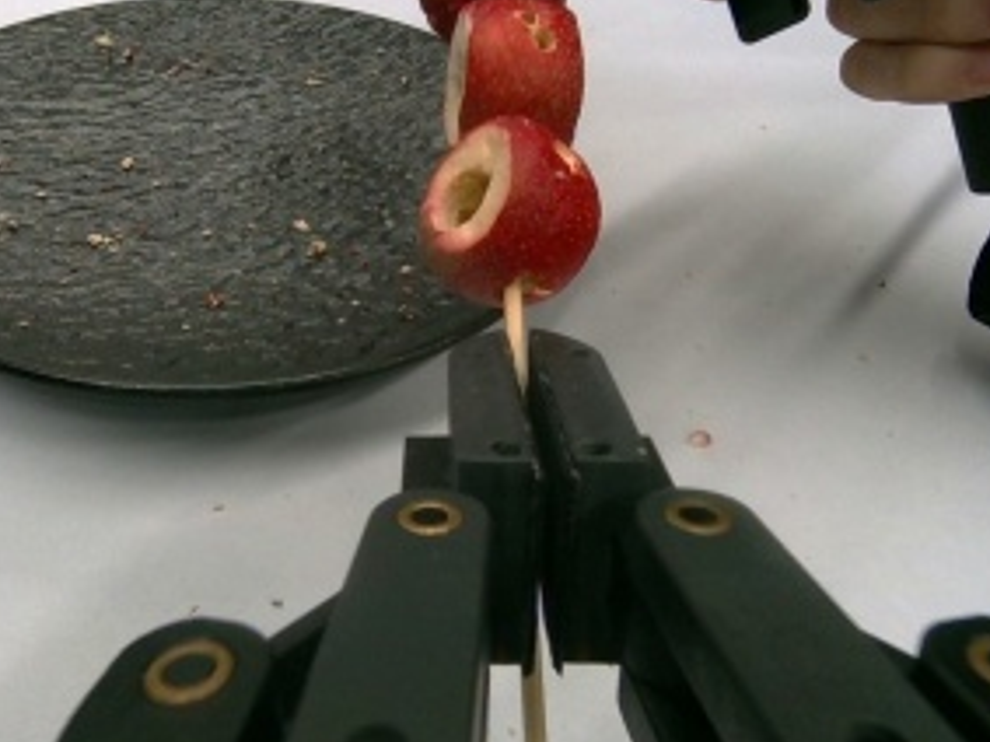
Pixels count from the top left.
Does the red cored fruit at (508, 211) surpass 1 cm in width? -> yes
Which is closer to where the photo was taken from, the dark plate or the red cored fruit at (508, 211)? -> The nearer one is the red cored fruit.
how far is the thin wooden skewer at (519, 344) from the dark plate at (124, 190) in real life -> roughly 16.6 cm
